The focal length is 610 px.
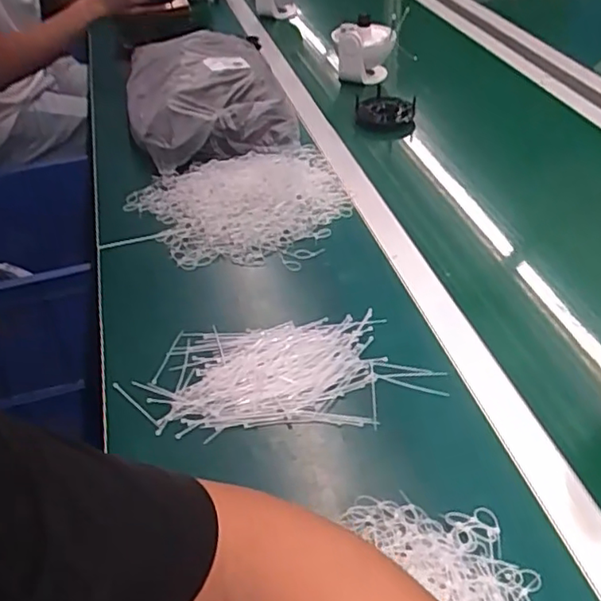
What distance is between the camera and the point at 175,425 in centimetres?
56.8

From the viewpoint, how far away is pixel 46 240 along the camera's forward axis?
118.1 centimetres

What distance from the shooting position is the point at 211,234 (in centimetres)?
77.9

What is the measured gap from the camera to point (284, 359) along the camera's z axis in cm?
61.2

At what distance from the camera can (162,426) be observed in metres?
0.567

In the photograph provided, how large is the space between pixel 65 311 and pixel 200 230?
360 mm

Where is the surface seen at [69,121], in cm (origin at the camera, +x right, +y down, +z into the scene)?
(-47.5, -36.9, 125.4)

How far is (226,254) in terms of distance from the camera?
29.38 inches

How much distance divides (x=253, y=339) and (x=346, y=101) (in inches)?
24.77

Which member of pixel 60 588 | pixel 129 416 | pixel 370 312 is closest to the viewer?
pixel 60 588

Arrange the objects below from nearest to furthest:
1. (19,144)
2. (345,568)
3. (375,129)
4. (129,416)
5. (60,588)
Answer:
1. (60,588)
2. (345,568)
3. (129,416)
4. (375,129)
5. (19,144)

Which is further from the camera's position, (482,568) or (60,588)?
(482,568)

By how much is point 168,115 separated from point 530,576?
725 millimetres

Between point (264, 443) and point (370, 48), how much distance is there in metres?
0.822

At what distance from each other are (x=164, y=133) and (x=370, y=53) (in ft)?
1.513

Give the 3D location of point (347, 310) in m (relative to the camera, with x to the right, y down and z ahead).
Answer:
(0.051, 0.011, 0.668)

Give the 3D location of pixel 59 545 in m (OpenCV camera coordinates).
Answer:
(-0.104, 0.105, 0.262)

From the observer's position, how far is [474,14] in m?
1.096

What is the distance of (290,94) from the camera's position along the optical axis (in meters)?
1.025

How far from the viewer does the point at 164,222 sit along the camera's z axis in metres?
0.807

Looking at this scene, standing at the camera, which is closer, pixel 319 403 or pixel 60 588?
pixel 60 588

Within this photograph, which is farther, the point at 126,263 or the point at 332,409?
the point at 126,263

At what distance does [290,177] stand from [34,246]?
2.042 feet
